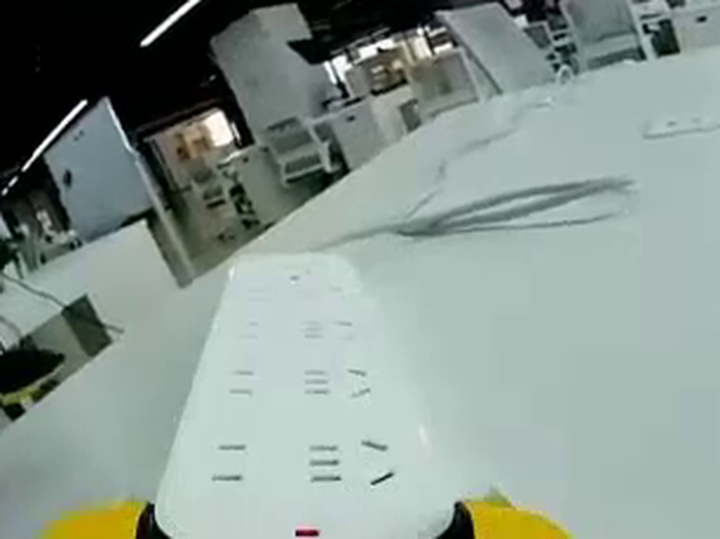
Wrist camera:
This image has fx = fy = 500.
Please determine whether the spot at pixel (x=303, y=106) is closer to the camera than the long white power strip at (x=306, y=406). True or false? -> false
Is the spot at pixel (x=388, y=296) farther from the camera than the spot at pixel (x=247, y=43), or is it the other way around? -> the spot at pixel (x=247, y=43)
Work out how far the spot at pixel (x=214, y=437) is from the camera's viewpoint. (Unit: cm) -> 12.3 cm
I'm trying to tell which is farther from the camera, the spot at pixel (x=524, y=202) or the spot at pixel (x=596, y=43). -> the spot at pixel (x=596, y=43)
